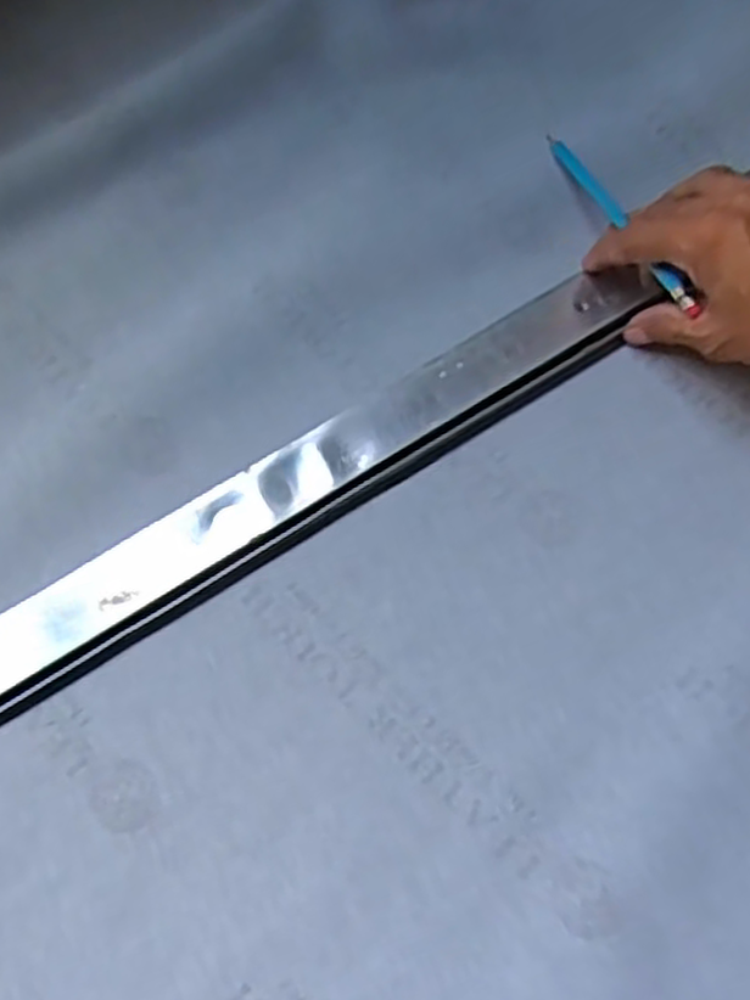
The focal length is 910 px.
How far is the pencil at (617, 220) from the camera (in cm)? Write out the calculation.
Opposite edges: (547, 136), (699, 311)
Physical size across the line of sight ≈ 13.0 cm
Size in pixels = √((699 - 547)² + (311 - 136)²) = 232 px
Depth = focal length · physical size / size in pixels = 910 · 13.0 / 232 = 51.0 cm
